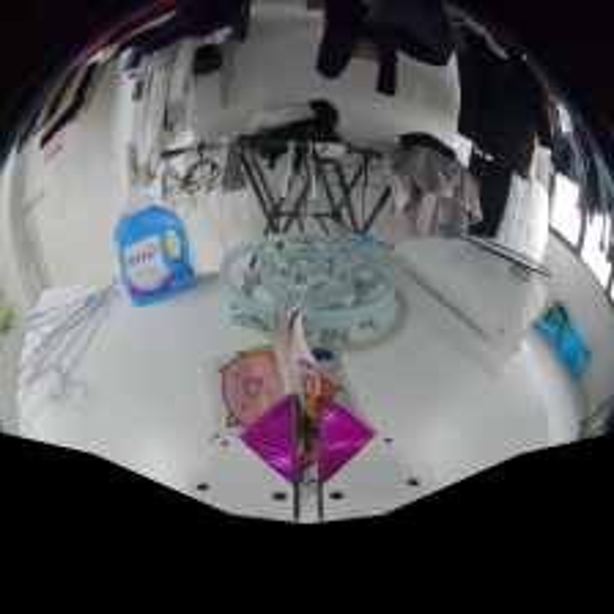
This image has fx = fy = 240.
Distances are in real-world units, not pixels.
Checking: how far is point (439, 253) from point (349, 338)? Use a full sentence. From point (439, 253) to point (349, 338) it is 278 millimetres.
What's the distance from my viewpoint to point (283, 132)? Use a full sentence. Point (283, 132) appears at a camera distance of 912 millimetres.
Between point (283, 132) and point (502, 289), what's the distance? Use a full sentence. In the real scene, point (283, 132) and point (502, 289) are separated by 1087 millimetres, point to point.
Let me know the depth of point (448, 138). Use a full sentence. In camera coordinates, point (448, 138) has a depth of 1251 millimetres.
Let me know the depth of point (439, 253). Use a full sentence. Point (439, 253) sits 445 millimetres from the camera.
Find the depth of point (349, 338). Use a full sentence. From where the picture was taken, point (349, 338) is about 375 millimetres away.
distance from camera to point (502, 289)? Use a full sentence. Along the camera's viewing axis, point (502, 289) is 330 millimetres out.
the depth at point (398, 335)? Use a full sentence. The z-distance from the camera to point (398, 335) is 389 millimetres.
